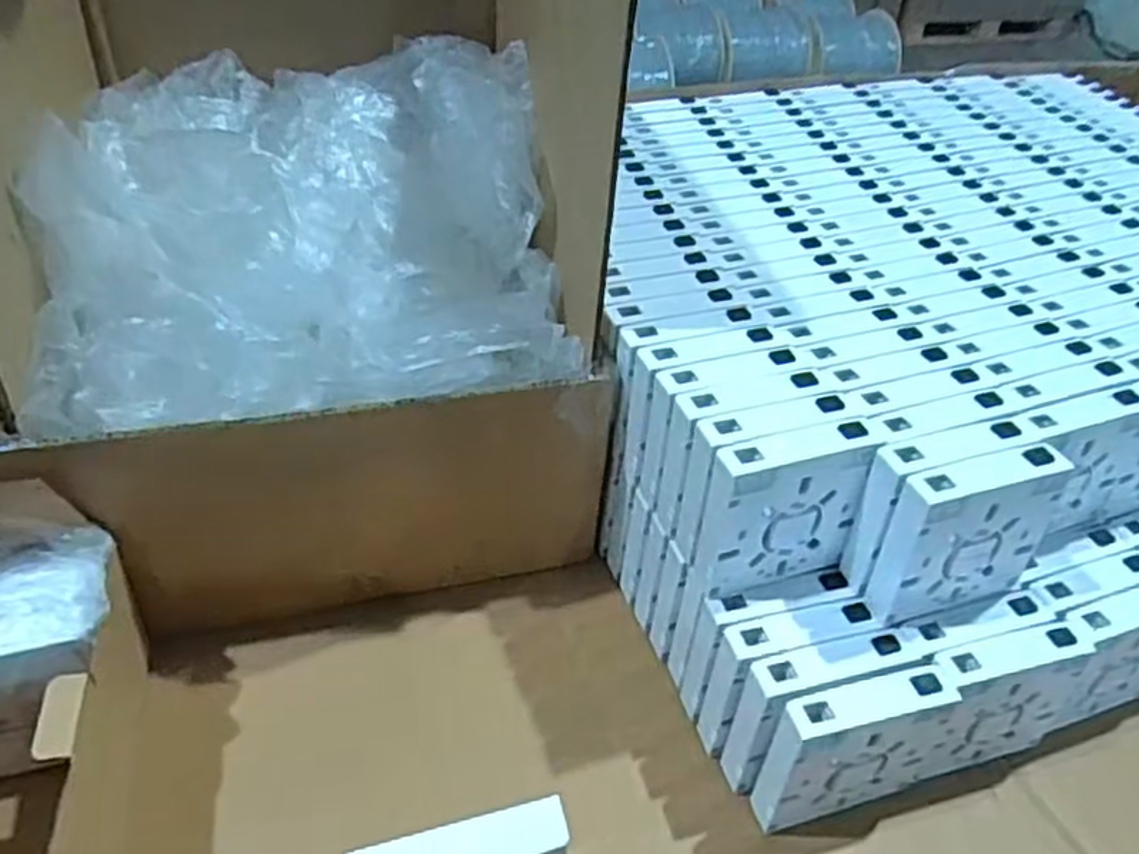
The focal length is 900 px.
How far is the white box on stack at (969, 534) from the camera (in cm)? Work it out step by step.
Edge pixels: (873, 616), (1072, 463)
Actual size: about 12.5 cm
Apparent size = sqrt((1072 - 873)^2 + (616 - 463)^2) = 251 px
Distance = focal length * actual size / apparent size = 900 * 12.5 / 251 = 44.8 cm
